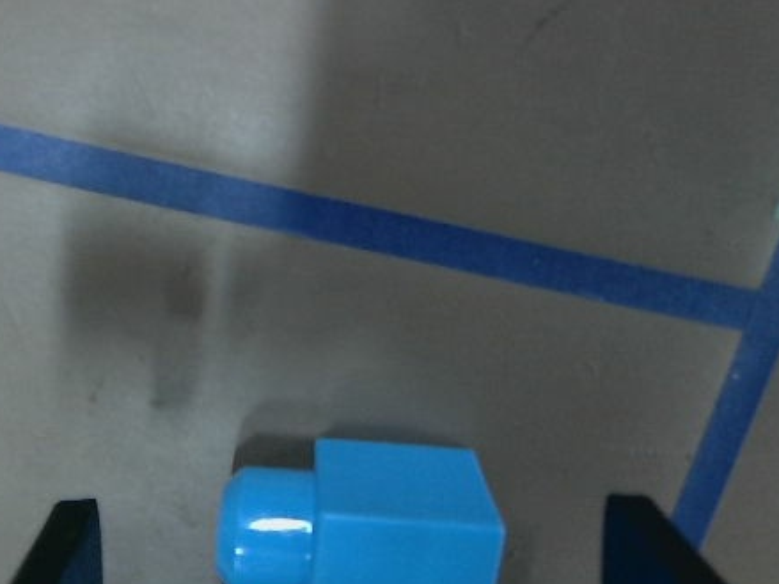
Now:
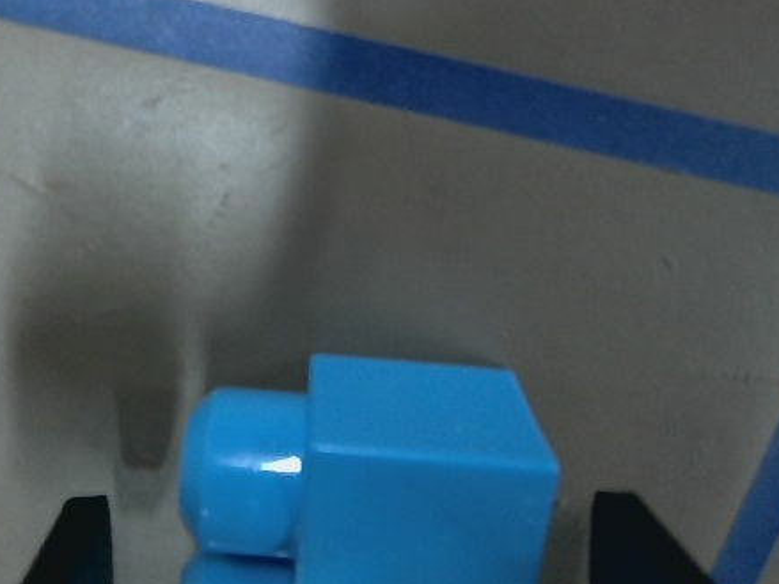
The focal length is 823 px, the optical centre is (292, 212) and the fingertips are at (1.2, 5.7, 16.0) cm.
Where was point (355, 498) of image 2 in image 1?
[351, 553]
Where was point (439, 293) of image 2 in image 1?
[415, 392]
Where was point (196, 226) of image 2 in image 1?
[227, 341]
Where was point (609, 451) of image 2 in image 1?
[549, 516]
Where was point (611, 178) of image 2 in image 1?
[545, 304]
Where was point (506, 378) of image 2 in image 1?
[468, 457]
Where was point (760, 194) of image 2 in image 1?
[658, 316]
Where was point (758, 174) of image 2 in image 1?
[656, 301]
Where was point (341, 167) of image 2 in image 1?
[340, 297]
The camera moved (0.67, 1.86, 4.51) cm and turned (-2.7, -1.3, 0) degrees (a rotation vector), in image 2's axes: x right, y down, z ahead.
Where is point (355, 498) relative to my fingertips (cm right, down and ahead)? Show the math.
In image 1: (351, 553)
Lens distortion: small, but there's too little parallax to triangulate reliably
Depth ≈ 12.5 cm
Right of the camera = (x − centre x) × depth ÷ focal length = (355 − 292) × 12.5 ÷ 823 = 1.0 cm
Down from the camera = (y − centre y) × depth ÷ focal length = (498 − 212) × 12.5 ÷ 823 = 4.3 cm
Offset = (right, down, depth) − fingertips = (1.0, 4.3, 12.5) − (1.2, 5.7, 16.0) = (-0.2, -1.4, -3.5) cm
Between the fingers? no
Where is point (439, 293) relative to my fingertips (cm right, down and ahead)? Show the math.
In image 1: (415, 392)
Lens distortion: small
With the camera's turn undone = (415, 392) rotated by (2.7, 1.3, 0) degrees = (433, 352)
Parallax in y = 352 − 293 = 59 px
Pixels from centre = 352 − 212 = 140 px
Depth = (focal length × move down − pixels from centre × move ahead) ÷ parallax = (823 × 1.86 − 140 × 4.51) ÷ 59 = (1530.78 − 631.4) ÷ 59 = 899.38 ÷ 59 = 15.2 cm
Right of the camera = (x − centre x) × depth ÷ focal length = (439 − 292) × 15.2 ÷ 823 = 2.7 cm
Down from the camera = (y − centre y) × depth ÷ focal length = (293 − 212) × 15.2 ÷ 823 = 1.5 cm
Offset = (right, down, depth) − fingertips = (2.7, 1.5, 15.2) − (1.2, 5.7, 16.0) = (1.5, -4.2, -0.8) cm
Between the fingers? no
